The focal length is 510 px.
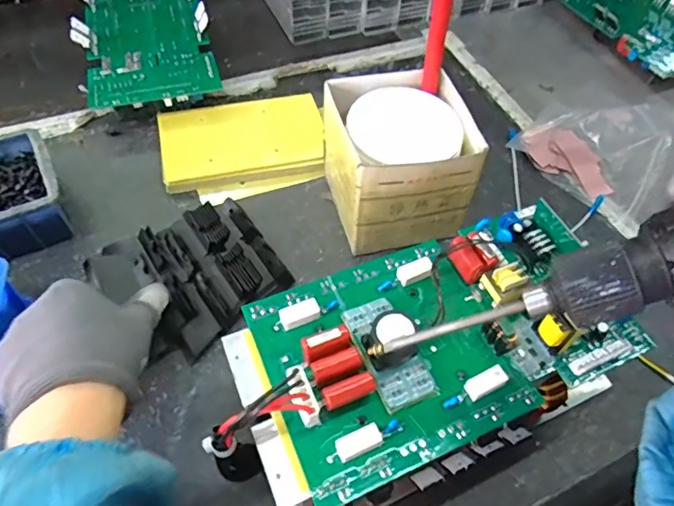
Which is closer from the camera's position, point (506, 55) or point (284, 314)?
point (284, 314)

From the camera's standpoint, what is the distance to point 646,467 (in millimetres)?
243

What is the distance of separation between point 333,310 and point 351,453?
0.088 meters

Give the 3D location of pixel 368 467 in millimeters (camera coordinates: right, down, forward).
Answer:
(17, 110, 260)

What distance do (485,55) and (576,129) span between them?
0.602ft

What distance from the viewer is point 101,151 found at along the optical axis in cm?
53.4

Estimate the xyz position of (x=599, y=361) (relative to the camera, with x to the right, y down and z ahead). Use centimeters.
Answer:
(15.6, 6.5, 29.0)

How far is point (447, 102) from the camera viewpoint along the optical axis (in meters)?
0.439

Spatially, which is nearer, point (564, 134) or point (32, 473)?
point (32, 473)

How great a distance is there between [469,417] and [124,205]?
0.371m

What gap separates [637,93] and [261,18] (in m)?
0.528

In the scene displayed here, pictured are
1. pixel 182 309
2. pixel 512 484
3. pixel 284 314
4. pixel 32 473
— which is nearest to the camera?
pixel 32 473

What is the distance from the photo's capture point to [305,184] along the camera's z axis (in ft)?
1.695

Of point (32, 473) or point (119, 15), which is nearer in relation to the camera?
point (32, 473)

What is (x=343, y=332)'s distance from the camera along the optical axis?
0.283 m

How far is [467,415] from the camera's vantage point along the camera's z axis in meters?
0.275

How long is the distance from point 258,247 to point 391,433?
22.5cm

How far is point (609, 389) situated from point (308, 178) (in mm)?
334

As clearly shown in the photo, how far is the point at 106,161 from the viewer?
1.723 feet

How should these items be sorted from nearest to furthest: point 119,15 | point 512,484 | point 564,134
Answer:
point 512,484
point 564,134
point 119,15

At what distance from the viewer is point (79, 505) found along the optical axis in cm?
22.3

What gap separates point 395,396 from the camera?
0.907 ft

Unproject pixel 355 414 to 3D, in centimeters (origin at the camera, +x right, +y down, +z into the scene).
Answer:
(1.0, 8.8, 27.6)
